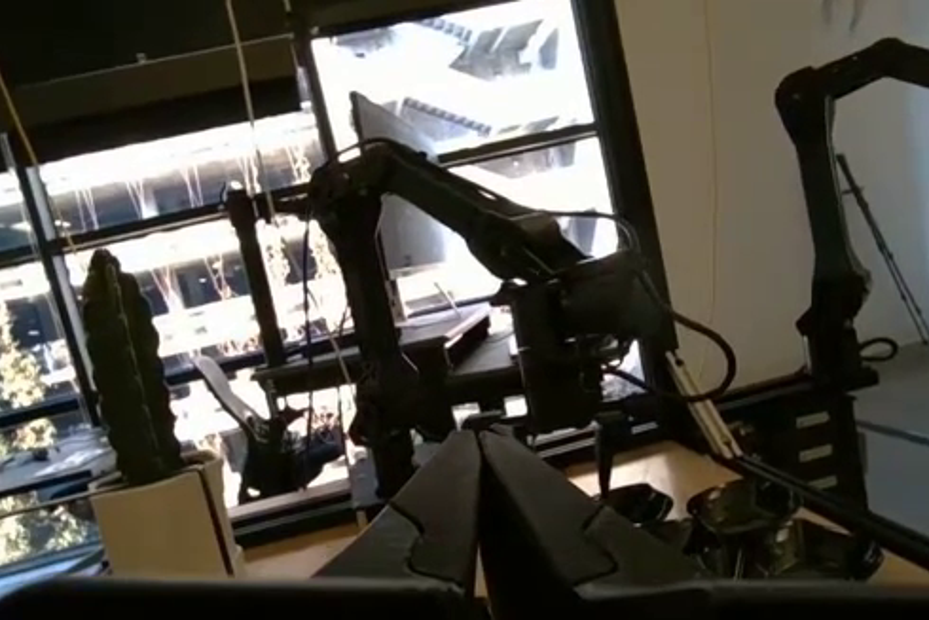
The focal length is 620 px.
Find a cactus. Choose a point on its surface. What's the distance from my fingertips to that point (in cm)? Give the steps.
Where the fingertips would meet: at (479, 454), depth ≈ 11.0 cm
Cactus: at (120, 330), depth ≈ 58.0 cm
Forward = object depth - fingertip depth = 58.0 - 11.0 = 47.0 cm
Right of the fingertips ≈ -29.7 cm
Down from the fingertips ≈ -3.4 cm
Straight-line distance = √(forward² + right² + down²) = √(47.0² + (-29.7)² + (-3.4)²) = 55.7 cm
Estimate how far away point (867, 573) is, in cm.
40.6
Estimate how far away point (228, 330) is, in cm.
308.6
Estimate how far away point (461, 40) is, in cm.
299.5
